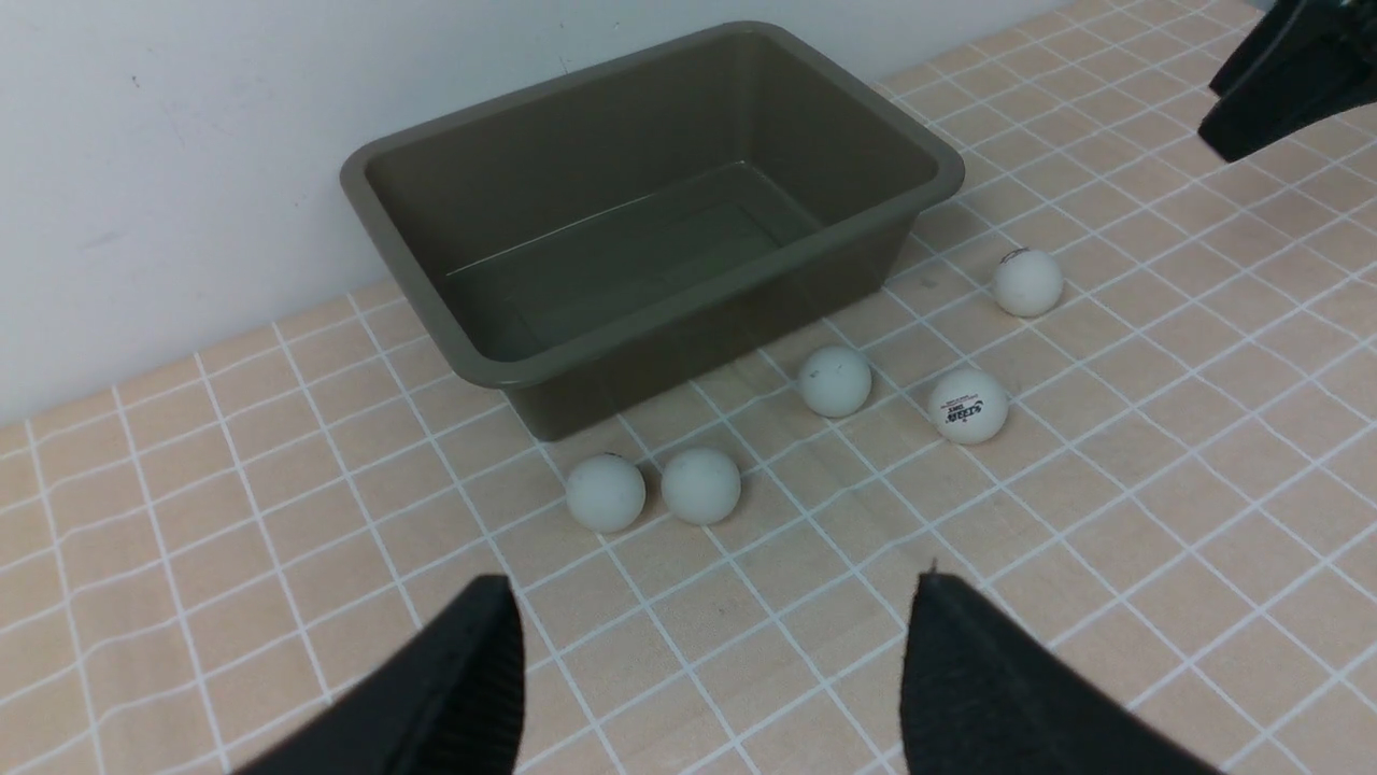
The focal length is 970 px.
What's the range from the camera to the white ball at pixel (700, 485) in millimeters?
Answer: 471
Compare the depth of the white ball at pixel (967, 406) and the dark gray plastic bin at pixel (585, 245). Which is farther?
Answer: dark gray plastic bin
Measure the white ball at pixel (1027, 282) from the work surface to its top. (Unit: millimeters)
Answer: 37
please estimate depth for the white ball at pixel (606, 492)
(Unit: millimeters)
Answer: 470
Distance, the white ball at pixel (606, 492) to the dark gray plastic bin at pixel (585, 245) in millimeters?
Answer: 231
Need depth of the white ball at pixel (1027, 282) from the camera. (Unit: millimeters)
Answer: 563
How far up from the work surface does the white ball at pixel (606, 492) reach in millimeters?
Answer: 37
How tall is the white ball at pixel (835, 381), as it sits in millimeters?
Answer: 37
